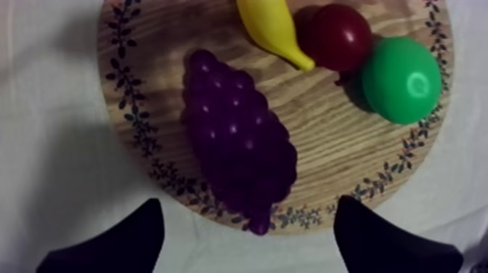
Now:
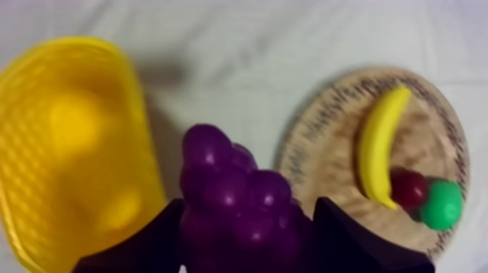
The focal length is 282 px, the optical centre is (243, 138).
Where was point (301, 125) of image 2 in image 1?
out of view
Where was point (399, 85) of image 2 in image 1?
out of view
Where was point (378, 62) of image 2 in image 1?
out of view
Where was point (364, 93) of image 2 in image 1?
out of view
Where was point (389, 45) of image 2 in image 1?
out of view
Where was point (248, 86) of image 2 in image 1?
out of view
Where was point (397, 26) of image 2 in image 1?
out of view
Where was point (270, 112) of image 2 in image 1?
out of view
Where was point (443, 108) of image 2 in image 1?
out of view
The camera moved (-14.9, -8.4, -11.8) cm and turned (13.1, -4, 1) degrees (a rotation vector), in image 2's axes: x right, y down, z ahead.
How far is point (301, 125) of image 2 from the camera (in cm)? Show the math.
Same point in image 1: out of view, so can't triangulate
Estimated depth ≈ 33.7 cm
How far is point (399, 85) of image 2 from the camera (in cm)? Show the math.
Same point in image 1: out of view, so can't triangulate
Estimated depth ≈ 34.3 cm
